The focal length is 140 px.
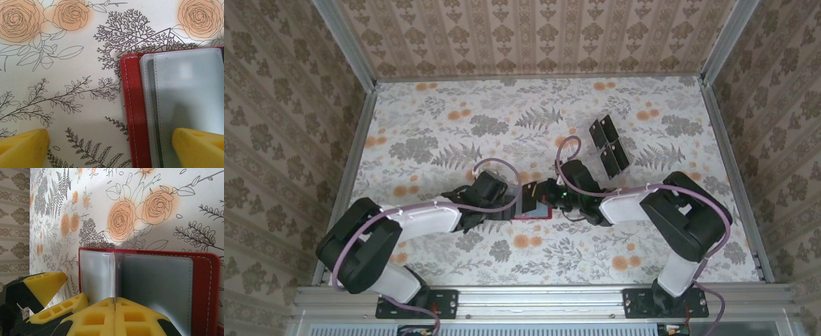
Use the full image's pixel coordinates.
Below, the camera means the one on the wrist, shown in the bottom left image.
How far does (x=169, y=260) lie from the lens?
9.1cm

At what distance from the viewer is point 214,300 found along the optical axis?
0.075 metres

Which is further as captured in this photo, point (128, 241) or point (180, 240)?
point (128, 241)

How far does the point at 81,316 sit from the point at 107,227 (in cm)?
10.4

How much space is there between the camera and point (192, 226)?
8.7 cm

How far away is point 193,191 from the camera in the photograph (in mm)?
86

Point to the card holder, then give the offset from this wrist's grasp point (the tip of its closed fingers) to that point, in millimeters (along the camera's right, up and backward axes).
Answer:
(206,284), offset (51, 17, 17)

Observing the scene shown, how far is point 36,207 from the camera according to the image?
42.8 cm

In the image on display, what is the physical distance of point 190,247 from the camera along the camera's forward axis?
0.088 meters

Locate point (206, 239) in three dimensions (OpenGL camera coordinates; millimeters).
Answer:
(56, 8, -81)

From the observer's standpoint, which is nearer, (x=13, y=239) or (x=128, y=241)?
(x=128, y=241)

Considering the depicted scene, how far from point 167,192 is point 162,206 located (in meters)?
0.010

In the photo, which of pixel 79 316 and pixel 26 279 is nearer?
pixel 79 316

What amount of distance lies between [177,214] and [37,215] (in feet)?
1.401

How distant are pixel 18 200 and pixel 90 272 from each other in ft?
1.937

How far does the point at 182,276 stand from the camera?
0.085m

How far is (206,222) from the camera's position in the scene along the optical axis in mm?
81

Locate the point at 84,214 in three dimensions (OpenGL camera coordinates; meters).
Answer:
(-0.040, 0.053, -0.193)
